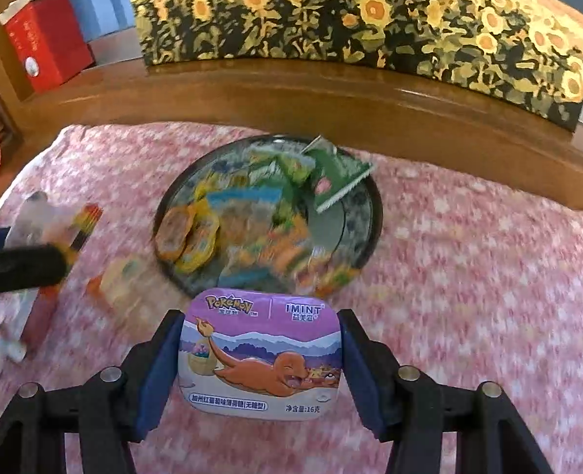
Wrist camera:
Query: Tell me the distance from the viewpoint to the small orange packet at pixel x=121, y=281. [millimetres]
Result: 177
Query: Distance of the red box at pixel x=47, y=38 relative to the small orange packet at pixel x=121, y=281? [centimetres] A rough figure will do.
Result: 50
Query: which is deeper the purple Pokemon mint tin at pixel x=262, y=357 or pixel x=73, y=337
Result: pixel x=73, y=337
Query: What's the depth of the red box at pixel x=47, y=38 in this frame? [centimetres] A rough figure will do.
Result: 30
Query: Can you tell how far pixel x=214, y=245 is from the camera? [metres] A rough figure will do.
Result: 0.20
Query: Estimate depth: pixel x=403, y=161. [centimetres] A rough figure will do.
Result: 24
